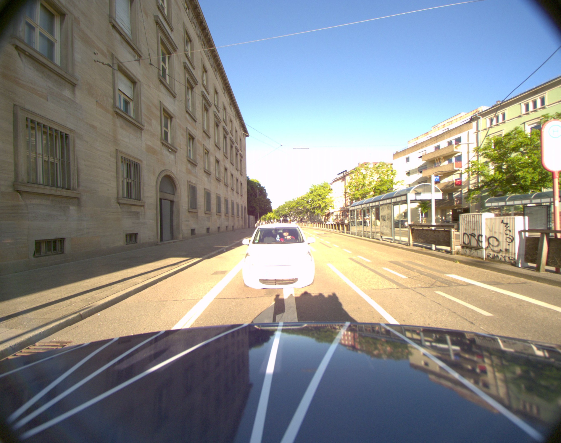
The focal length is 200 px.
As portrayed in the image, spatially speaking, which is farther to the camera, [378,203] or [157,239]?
[378,203]

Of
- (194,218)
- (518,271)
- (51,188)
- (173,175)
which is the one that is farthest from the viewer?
(194,218)

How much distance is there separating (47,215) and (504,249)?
44.9ft

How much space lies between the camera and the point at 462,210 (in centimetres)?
3469

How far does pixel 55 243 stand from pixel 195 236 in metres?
10.1

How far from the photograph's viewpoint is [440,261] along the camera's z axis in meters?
7.03

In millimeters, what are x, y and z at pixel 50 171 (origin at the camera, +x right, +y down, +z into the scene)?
(-7782, -1762, 6649)

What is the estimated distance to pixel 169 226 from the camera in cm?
1332

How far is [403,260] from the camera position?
7.69 m

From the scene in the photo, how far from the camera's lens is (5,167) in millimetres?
5330

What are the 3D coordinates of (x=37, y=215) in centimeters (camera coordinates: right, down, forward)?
(-744, -24, 599)

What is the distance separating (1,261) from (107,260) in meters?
2.87

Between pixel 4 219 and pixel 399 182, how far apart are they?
153 feet

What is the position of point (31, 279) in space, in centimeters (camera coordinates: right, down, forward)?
(-682, 153, 538)

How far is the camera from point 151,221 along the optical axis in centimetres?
1115

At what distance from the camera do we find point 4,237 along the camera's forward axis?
5.29 meters

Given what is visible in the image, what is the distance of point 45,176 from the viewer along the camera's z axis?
20.3 ft

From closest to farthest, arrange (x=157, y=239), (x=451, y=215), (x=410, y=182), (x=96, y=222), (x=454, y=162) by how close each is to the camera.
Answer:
1. (x=96, y=222)
2. (x=157, y=239)
3. (x=454, y=162)
4. (x=451, y=215)
5. (x=410, y=182)

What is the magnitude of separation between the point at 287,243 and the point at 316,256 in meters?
4.00

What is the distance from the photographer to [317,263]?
7706 mm

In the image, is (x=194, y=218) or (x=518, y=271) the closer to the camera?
(x=518, y=271)

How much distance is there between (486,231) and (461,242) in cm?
84

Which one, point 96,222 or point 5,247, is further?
point 96,222
